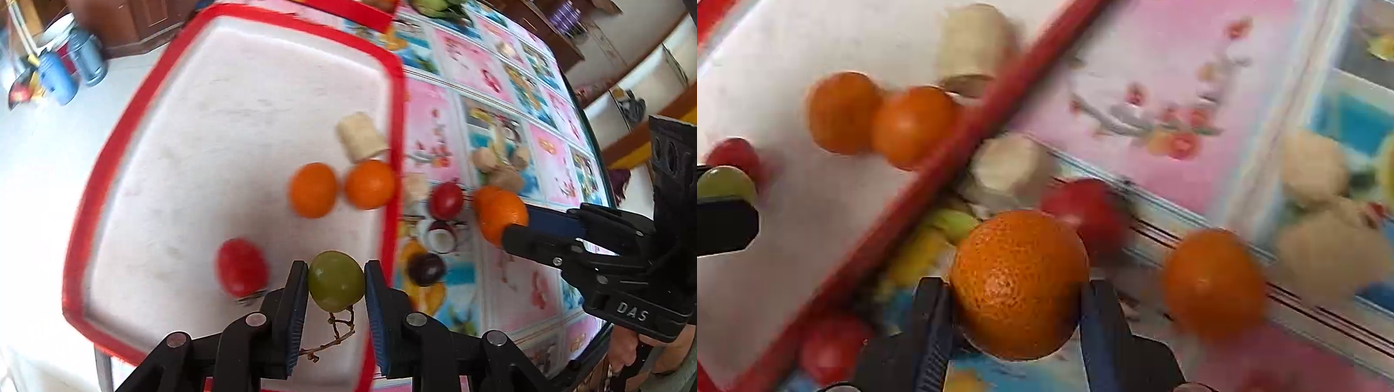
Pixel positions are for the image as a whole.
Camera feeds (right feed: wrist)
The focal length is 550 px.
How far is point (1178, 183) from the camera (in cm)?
19.8
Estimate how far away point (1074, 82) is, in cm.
23.1
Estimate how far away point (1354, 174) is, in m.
0.175
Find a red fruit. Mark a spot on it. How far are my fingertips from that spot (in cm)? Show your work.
Where the fingertips would meet: at (1016, 304), depth ≈ 12.9 cm
Red fruit: at (1087, 208), depth ≈ 17.9 cm
Ahead = object depth - fingertip depth = 17.9 - 12.9 = 5.0 cm
Right of the fingertips ≈ 2.4 cm
Down from the fingertips ≈ -1.8 cm
Distance = sqrt(ahead^2 + right^2 + down^2) = sqrt(5.0^2 + 2.4^2 + (-1.8)^2) = 5.8 cm
